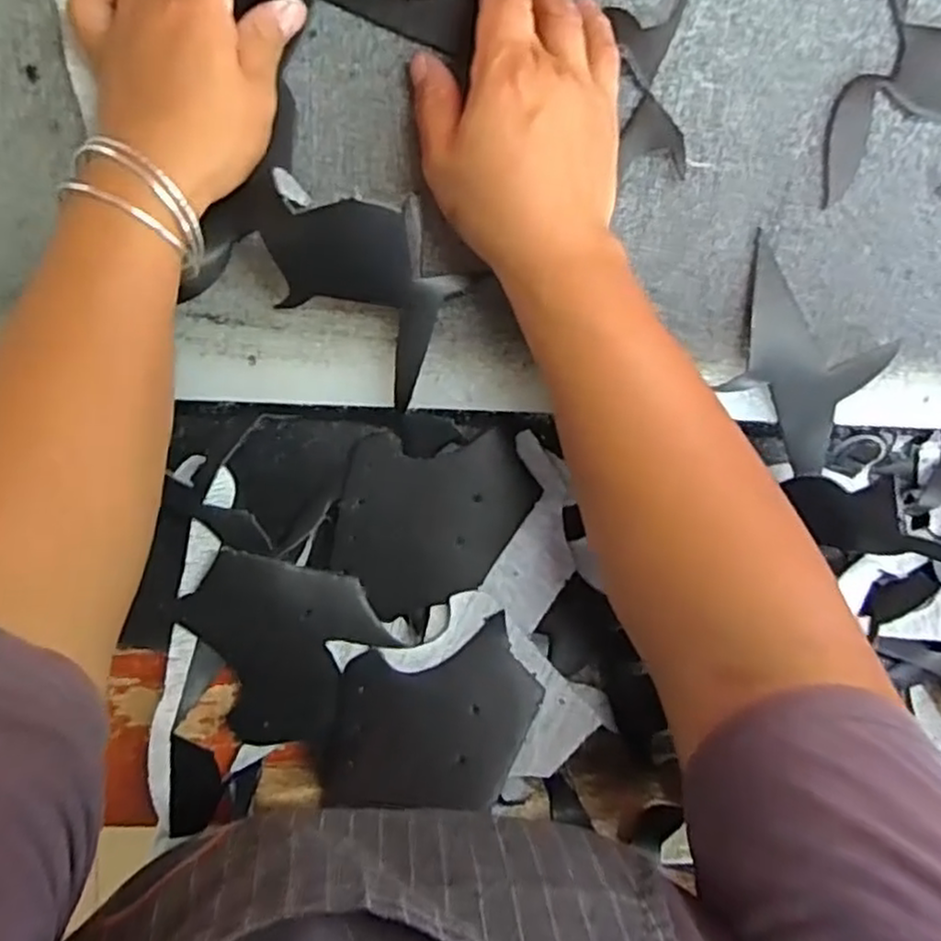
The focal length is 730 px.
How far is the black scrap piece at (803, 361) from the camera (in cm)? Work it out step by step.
Opposite edges: (755, 238), (896, 355)
Physical size ≈ 9.5 cm
Size in pixels = √((896 - 755)² + (355 - 238)²) = 183 px
Distance = focal length × physical size / size in pixels = 730 × 9.5 / 183 = 37.9 cm
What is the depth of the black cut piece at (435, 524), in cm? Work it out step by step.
Opposite edges: (339, 501), (537, 500)
Physical size ≈ 11.1 cm
Size in pixels = √((537 - 339)² + (501 - 500)²) = 198 px
Distance = focal length × physical size / size in pixels = 730 × 11.1 / 198 = 40.9 cm
